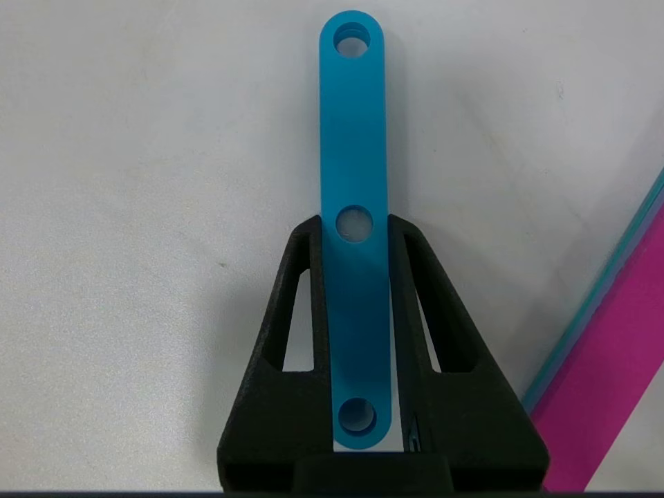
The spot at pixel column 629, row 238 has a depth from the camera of 12.1 centimetres.
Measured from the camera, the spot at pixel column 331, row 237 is 11.6 centimetres away.
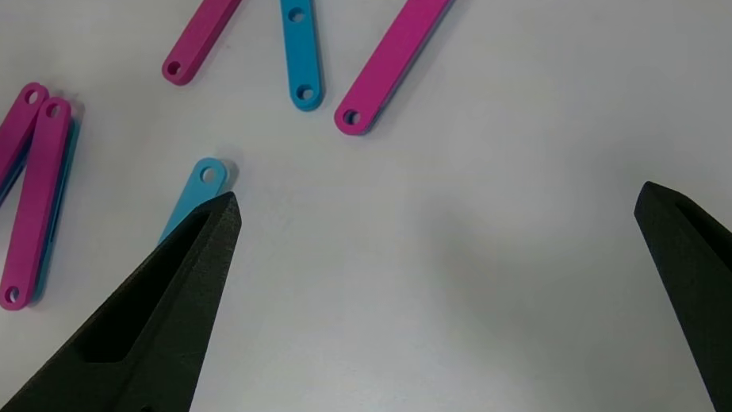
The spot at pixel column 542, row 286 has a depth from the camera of 24.9 centimetres.
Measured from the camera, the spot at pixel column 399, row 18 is 28.8 centimetres away.
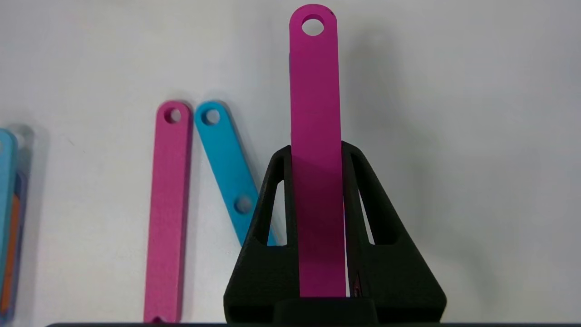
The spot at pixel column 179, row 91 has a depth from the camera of 16.5 centimetres.
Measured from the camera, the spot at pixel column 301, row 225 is 12.0 centimetres away.
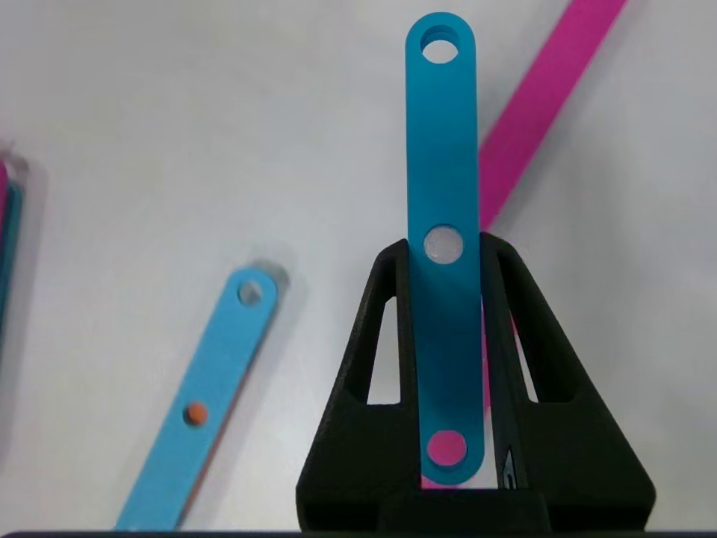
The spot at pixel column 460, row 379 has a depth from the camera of 12.4 centimetres.
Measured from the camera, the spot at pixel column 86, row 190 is 21.0 centimetres away.
